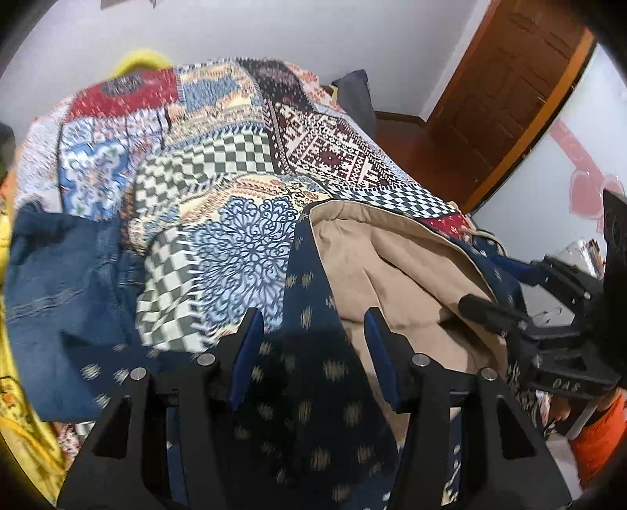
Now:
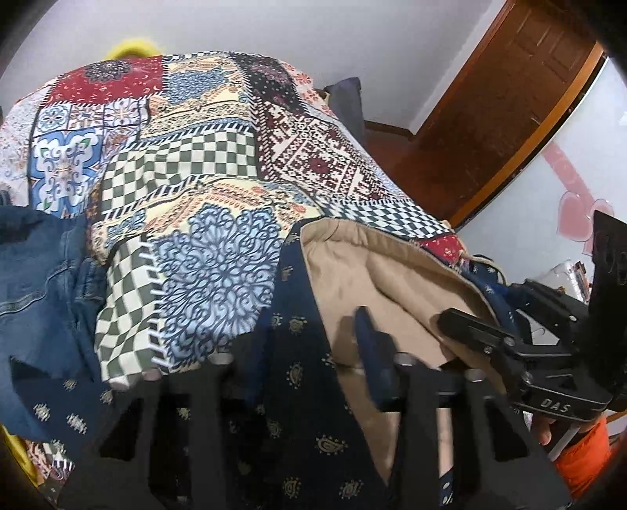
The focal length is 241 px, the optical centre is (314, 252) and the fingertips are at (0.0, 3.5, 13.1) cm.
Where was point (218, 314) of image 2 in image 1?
[248, 283]
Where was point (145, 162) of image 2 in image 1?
[174, 165]
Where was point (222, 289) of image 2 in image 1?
[251, 262]
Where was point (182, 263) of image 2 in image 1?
[215, 246]
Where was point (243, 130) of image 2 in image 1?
[258, 131]
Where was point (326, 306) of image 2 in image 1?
[335, 271]
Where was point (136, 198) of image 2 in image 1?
[168, 197]
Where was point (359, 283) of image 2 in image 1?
[364, 252]
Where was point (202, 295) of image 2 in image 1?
[234, 269]
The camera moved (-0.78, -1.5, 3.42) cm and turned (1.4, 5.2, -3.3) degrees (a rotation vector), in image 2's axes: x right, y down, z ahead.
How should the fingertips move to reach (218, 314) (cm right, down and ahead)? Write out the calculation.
Match in image 1: (248, 283)
Lens distortion: too large to triangulate
Depth ≈ 14.5 cm
Right of the camera ≈ -6.3 cm
Down from the camera ≈ 4.0 cm
From the fingertips = (right, down, depth) - fingertips = (-6.3, 4.0, 14.5) - (0.0, 3.5, 13.1) = (-6.3, 0.5, 1.4) cm
Between the fingers? no
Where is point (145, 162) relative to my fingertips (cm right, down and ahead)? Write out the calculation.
Match in image 1: (174, 165)
Lens distortion: too large to triangulate
Depth ≈ 20.9 cm
Right of the camera ≈ -19.0 cm
Down from the camera ≈ -10.2 cm
From the fingertips = (right, down, depth) - fingertips = (-19.0, -10.2, 20.9) - (0.0, 3.5, 13.1) = (-19.0, -13.7, 7.8) cm
Between the fingers? no
